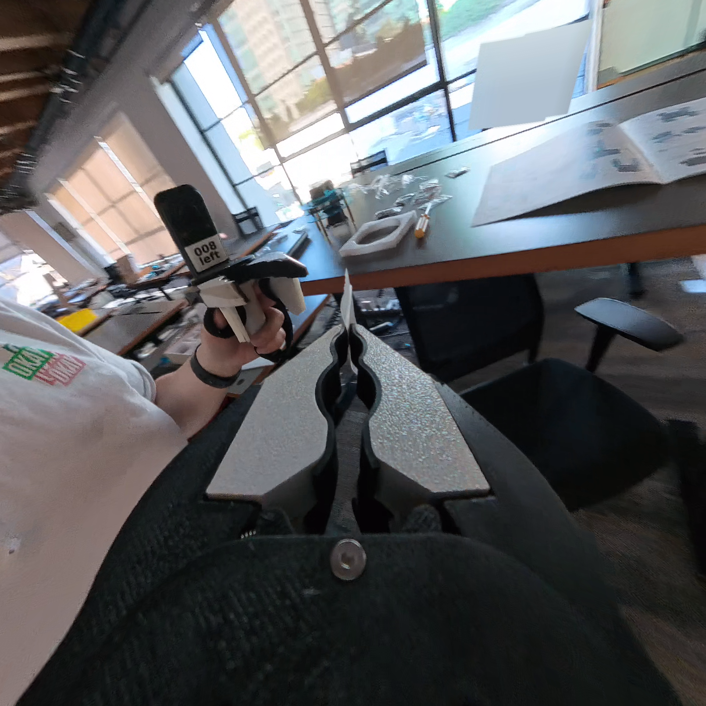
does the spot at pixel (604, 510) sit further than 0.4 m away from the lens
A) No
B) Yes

B) Yes

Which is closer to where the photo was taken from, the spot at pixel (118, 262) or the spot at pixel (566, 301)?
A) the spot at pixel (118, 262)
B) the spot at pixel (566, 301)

B) the spot at pixel (566, 301)

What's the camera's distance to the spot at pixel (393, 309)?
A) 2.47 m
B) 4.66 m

A) 2.47 m

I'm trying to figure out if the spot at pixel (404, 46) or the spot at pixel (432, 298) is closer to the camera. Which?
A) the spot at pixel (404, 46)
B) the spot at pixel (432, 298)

B) the spot at pixel (432, 298)

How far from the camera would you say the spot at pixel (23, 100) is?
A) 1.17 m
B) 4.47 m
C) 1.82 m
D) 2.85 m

B) 4.47 m

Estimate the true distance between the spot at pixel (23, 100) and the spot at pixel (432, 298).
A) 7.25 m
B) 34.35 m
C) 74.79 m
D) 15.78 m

A) 7.25 m

